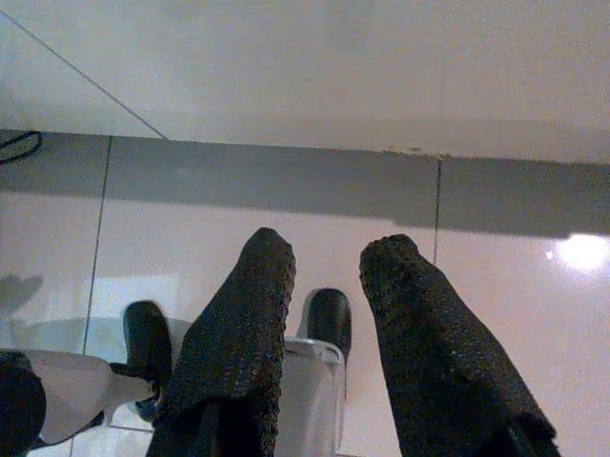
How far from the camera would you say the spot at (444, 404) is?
61 mm
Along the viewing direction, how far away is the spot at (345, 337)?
587 mm
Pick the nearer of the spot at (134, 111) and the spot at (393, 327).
the spot at (393, 327)
